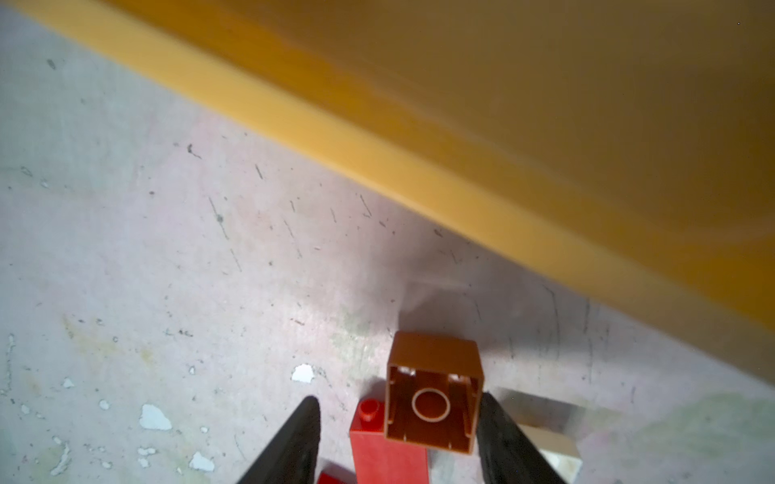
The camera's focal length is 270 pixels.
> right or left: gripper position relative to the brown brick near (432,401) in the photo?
left
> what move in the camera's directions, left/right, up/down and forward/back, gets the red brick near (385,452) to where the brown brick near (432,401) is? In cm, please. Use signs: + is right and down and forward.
[+1.8, -2.6, -1.2]
